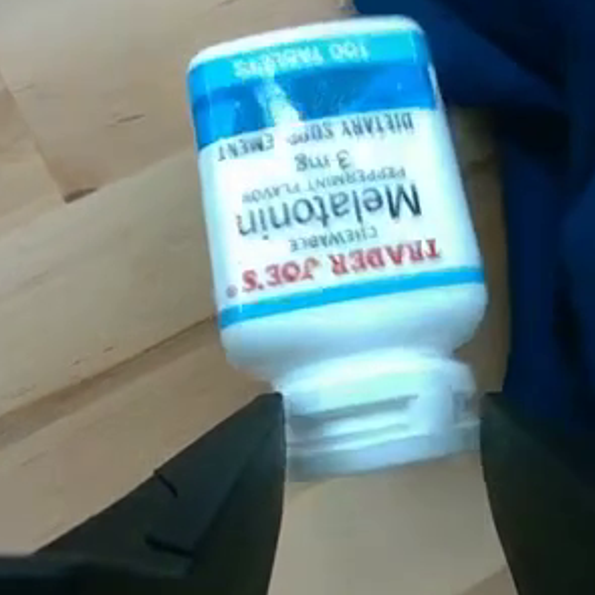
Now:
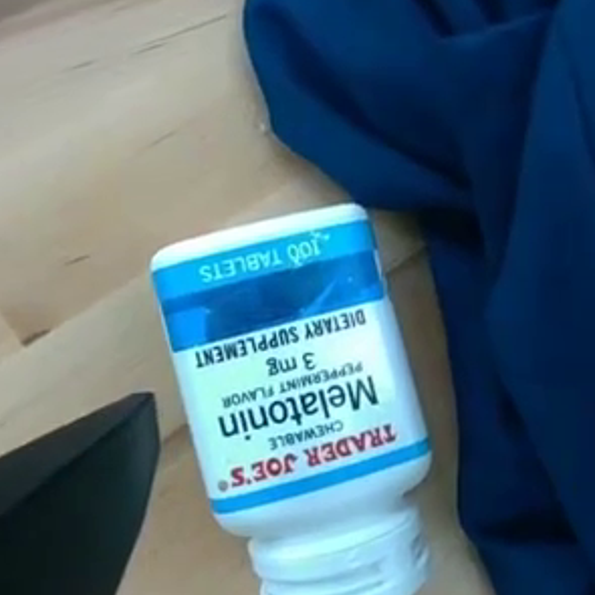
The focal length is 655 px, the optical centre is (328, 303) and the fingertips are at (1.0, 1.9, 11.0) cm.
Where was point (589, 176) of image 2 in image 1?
out of view
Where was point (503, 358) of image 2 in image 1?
[575, 265]
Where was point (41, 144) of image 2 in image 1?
out of view
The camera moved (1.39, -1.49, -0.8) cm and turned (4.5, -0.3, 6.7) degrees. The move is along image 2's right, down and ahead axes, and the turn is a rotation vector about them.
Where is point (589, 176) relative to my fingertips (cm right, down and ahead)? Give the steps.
Same point in image 1: out of view, so can't triangulate
Estimated depth ≈ 11.1 cm
Right of the camera = (x − centre x) × depth ÷ focal length = (589 − 328) × 11.1 ÷ 655 = 4.4 cm
Down from the camera = (y − centre y) × depth ÷ focal length = (176 − 303) × 11.1 ÷ 655 = -2.2 cm
From the fingertips = (right, down, depth) − fingertips = (4.4, -2.2, 11.1) − (1.0, 1.9, 11.0) = (3.4, -4.1, 0.1) cm
Between the fingers? no
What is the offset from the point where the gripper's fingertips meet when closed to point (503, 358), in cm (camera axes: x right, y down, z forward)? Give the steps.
Same point in image 1: (575, 265)
Lens distortion: small
Without the rotation = (575, 265) rotated by (-4.5, 0.3, -6.7) degrees = (575, 288)
Shift in x = 575 − 503 = 72 px
Pixels from centre = 575 − 328 = 247 px
Depth = (focal length × move right − pixels from centre × move ahead) ÷ shift = (655 × 1.39 − 247 × (-0.8)) ÷ 72 = (910.45 − (-197.6)) ÷ 72 = 1108.05 ÷ 72 = 15.4 cm
Right of the camera = (x − centre x) × depth ÷ focal length = (503 − 328) × 15.4 ÷ 655 = 4.1 cm
Down from the camera = (y − centre y) × depth ÷ focal length = (358 − 303) × 15.4 ÷ 655 = 1.3 cm
From the fingertips = (right, down, depth) − fingertips = (4.1, 1.3, 15.4) − (1.0, 1.9, 11.0) = (3.1, -0.6, 4.4) cm
Between the fingers? no
